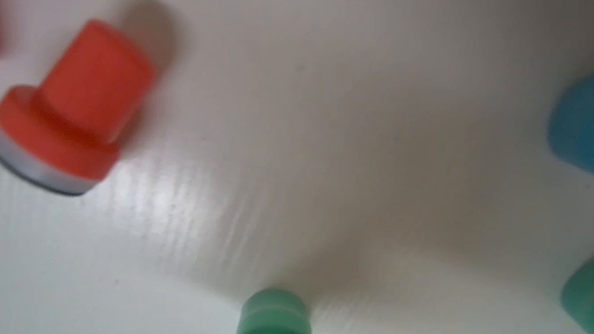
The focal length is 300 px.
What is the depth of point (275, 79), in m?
0.082
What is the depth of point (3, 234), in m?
0.095
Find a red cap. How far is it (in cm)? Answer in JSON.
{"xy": [57, 125], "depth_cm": 6.8}
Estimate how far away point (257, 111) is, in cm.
8.5
